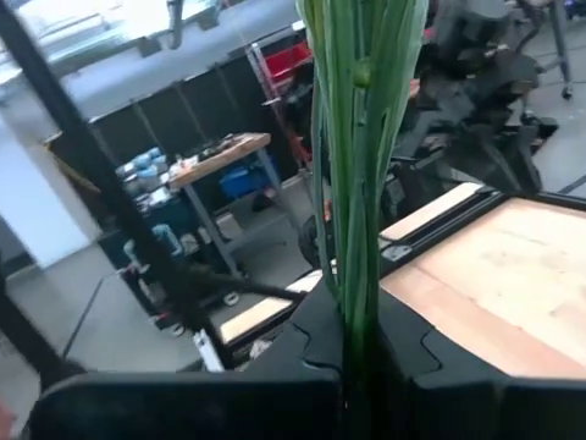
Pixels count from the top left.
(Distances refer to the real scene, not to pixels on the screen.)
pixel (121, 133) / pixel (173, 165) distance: 1.76 meters
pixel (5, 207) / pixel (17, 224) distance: 0.25 meters
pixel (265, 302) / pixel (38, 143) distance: 5.32 meters
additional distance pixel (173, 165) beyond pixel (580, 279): 2.72 meters
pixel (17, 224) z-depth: 5.21 meters
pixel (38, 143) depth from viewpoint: 5.10 meters
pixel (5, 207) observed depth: 5.15 meters
